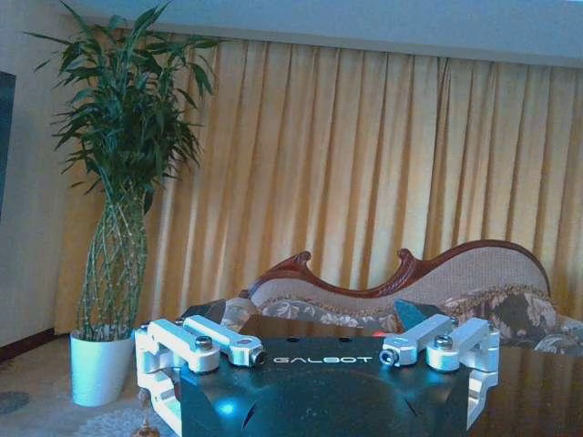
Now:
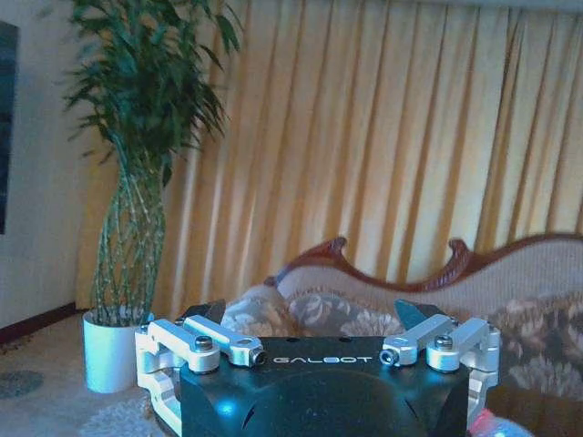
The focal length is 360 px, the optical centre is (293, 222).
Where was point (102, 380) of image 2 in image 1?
[89, 393]
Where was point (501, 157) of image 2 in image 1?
[440, 180]
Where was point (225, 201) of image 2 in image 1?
[200, 225]
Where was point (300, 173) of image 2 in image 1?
[268, 198]
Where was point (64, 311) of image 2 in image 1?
[43, 337]
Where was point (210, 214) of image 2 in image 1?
[187, 237]
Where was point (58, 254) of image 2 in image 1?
[39, 280]
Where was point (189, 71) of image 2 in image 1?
[168, 111]
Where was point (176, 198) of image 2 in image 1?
[154, 223]
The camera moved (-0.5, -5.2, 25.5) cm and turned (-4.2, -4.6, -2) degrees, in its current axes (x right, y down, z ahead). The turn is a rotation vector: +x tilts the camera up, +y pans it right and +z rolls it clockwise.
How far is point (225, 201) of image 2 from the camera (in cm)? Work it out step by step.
Match in image 1: (200, 225)
Lens distortion: small
Corrected for the turn = (200, 225) rotated by (4.2, 4.6, 2) degrees = (231, 196)
Disparity in x = 231 - 225 = 6 px, too small to triangulate
Depth by eye ~ 239.9 cm
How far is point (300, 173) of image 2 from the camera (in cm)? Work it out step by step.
Match in image 1: (268, 198)
Lens distortion: small
Corrected for the turn = (268, 198) rotated by (4.2, 4.6, 2) degrees = (298, 171)
Disparity in x = 298 - 300 = -2 px, too small to triangulate
Depth by eye ~ 232.4 cm
